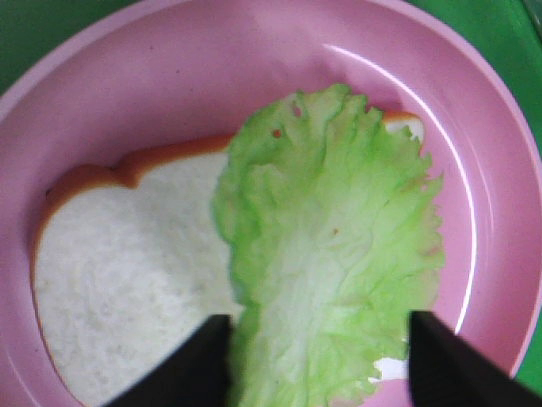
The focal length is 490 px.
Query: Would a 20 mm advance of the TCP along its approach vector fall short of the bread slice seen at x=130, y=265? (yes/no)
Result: Yes.
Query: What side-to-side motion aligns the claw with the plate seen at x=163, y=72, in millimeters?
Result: Left by 45 mm.
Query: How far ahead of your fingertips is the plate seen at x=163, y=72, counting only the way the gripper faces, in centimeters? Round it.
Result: 5 cm.
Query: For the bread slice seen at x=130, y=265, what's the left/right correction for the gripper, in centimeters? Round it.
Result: Left by 6 cm.
